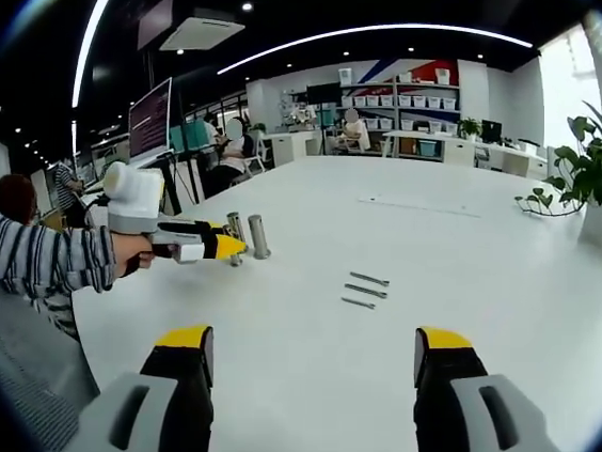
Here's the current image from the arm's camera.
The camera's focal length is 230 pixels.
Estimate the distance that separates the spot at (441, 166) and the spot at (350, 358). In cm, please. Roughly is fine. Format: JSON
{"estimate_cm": 93}

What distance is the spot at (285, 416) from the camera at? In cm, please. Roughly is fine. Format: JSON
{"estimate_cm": 13}

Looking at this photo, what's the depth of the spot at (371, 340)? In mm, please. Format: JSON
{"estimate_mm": 187}

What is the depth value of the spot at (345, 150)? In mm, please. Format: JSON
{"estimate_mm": 4092}

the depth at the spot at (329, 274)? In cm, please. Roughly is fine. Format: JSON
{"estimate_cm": 29}

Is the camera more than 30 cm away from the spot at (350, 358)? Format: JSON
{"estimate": false}

